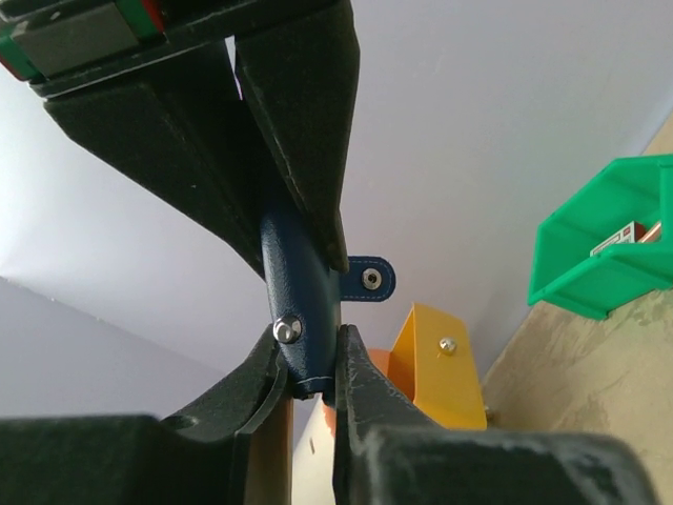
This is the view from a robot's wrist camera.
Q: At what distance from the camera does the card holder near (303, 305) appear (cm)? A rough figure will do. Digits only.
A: 11
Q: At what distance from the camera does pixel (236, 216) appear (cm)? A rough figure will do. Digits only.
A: 11
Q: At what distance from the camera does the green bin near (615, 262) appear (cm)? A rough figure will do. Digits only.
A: 41
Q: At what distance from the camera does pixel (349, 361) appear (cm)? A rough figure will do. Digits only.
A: 10
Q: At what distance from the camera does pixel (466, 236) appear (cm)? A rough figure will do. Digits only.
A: 69
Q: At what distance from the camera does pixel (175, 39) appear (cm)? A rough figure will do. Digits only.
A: 8
